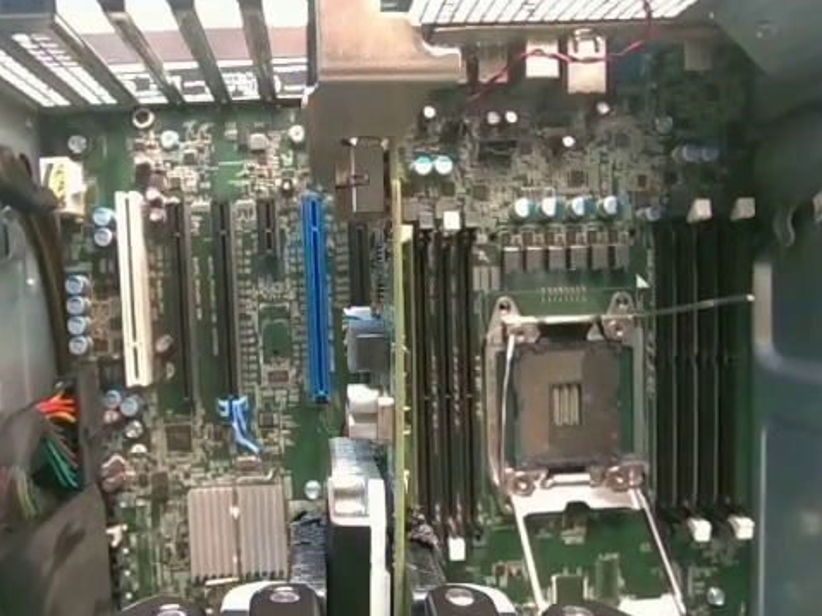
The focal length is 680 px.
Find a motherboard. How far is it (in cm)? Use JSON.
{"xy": [571, 246], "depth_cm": 31.2}
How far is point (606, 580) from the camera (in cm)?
32.8
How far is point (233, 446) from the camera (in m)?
0.318
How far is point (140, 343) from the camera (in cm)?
29.9
